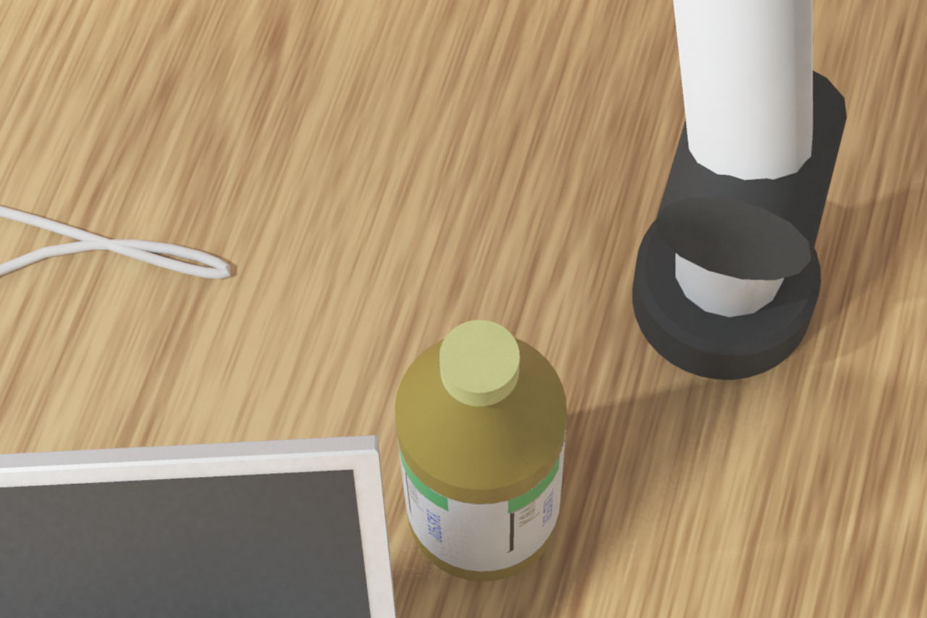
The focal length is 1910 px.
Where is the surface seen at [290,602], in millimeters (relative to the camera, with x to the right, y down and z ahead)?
(-64, 109, 710)

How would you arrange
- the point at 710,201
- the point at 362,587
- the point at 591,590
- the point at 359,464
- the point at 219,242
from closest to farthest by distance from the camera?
the point at 359,464 → the point at 362,587 → the point at 710,201 → the point at 591,590 → the point at 219,242

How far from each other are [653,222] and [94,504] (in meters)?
0.335

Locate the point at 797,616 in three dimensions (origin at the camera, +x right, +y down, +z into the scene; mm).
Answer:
(147, 136, 841)

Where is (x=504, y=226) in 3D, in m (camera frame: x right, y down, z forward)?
(0.020, -0.040, 0.929)

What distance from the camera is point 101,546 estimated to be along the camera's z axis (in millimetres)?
680

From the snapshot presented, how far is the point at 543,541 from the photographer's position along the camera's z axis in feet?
2.756

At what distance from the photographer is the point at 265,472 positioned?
25.68 inches

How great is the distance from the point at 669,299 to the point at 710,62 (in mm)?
196

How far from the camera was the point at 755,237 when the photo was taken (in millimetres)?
775

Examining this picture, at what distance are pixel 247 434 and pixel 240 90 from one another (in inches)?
7.39

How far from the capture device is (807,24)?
69.2 centimetres

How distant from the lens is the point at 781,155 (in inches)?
29.44

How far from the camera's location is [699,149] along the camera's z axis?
2.490 ft

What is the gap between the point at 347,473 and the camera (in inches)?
25.74

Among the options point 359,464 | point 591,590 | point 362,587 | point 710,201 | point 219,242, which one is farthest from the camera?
point 219,242

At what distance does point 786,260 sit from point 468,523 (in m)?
0.169

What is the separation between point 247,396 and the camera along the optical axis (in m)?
0.892

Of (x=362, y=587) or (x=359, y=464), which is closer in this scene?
(x=359, y=464)

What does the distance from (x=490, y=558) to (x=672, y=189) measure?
0.178 metres

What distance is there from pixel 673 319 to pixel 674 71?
0.525ft

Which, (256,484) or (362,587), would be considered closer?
(256,484)

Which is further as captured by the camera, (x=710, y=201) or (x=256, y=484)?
(x=710, y=201)
